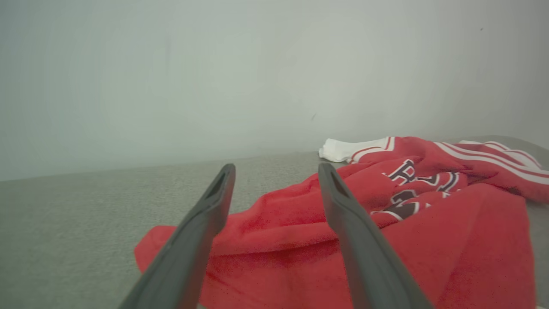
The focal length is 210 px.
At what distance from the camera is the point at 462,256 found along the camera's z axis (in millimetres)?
148

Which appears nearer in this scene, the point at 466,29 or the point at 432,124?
the point at 466,29

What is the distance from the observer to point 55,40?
0.303 metres

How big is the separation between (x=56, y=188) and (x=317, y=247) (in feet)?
0.955

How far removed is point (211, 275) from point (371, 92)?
0.478m

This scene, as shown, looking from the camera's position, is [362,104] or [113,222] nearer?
[113,222]

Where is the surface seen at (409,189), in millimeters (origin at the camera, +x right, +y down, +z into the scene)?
(137, 27, 209)

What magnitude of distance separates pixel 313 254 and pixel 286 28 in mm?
375

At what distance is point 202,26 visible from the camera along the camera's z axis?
34.0 centimetres

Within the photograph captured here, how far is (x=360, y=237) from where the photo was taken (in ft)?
0.219

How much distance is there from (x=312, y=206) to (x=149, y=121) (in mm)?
364

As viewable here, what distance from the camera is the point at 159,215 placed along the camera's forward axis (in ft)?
0.629

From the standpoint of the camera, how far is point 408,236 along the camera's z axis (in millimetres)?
151

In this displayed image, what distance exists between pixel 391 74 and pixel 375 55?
2.55 inches

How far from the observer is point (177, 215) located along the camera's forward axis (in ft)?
0.631

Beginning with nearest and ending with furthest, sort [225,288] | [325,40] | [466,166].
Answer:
1. [225,288]
2. [466,166]
3. [325,40]

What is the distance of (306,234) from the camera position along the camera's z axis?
15.7 centimetres

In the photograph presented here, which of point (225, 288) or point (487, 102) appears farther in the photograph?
point (487, 102)

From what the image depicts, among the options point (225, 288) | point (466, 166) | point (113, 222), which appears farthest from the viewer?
point (466, 166)

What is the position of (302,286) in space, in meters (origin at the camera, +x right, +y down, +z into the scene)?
(0.018, 0.082, 0.136)

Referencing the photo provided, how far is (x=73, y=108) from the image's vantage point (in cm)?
35.6

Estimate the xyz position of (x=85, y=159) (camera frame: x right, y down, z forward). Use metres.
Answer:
(-0.382, -0.007, 0.404)

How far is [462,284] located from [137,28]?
19.56 inches
